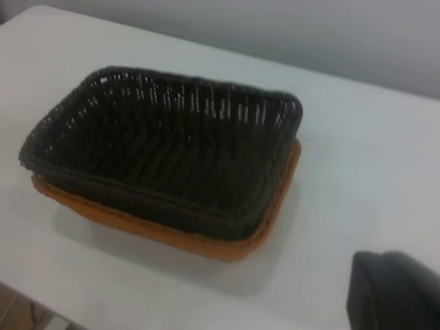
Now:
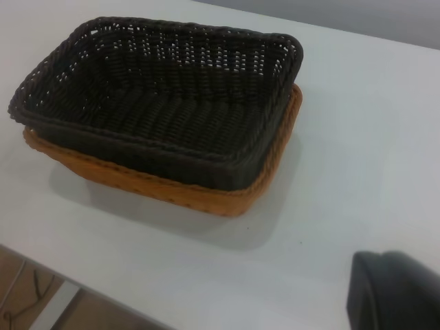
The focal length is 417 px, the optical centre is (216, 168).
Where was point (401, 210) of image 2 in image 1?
hidden
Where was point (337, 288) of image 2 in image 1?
out of view
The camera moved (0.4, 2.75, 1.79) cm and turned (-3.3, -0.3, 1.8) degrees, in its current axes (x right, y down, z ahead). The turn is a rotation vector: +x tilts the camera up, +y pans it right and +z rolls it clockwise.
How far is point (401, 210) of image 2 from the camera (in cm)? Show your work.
Same point in image 1: hidden, so can't triangulate
Depth by eye ≈ 39.2 cm
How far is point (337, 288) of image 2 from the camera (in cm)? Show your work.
Same point in image 1: out of view, so can't triangulate
Depth by eye ≈ 35.2 cm
